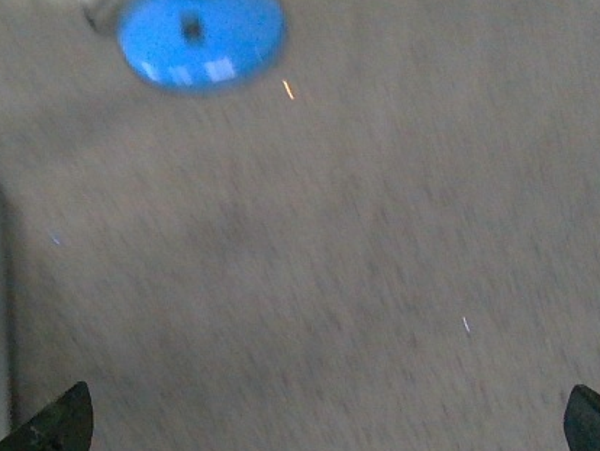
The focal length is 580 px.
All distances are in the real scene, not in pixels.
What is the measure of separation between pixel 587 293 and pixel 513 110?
0.504 ft

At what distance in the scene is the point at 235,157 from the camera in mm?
417

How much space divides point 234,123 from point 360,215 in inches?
4.82

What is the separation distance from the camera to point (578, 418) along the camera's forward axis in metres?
0.097

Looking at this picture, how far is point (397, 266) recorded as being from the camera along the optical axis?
364mm

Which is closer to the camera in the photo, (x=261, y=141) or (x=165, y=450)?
(x=165, y=450)

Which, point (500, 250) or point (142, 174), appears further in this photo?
point (142, 174)

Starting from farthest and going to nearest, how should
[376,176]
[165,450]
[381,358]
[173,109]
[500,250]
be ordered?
[173,109] → [376,176] → [500,250] → [381,358] → [165,450]

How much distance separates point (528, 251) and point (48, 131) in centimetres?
35.2

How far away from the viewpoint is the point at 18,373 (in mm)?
324

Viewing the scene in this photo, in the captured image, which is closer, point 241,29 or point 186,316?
point 186,316

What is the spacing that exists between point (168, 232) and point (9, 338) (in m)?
0.118

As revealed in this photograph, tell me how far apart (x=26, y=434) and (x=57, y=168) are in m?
0.371

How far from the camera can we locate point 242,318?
0.344 metres

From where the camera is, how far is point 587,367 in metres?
0.324

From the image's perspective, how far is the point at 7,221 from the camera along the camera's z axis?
15.08 inches

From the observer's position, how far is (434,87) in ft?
1.489

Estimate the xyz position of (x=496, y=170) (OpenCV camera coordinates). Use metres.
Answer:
(0.134, -0.037, 0.407)

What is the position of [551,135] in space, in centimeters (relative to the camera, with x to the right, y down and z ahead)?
(17.8, -6.3, 42.5)

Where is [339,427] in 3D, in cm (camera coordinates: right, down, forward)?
(2.1, 10.9, 30.5)

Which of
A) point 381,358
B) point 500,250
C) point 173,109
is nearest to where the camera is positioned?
point 381,358

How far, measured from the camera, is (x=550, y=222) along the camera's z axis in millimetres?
382

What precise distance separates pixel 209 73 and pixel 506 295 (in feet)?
0.873
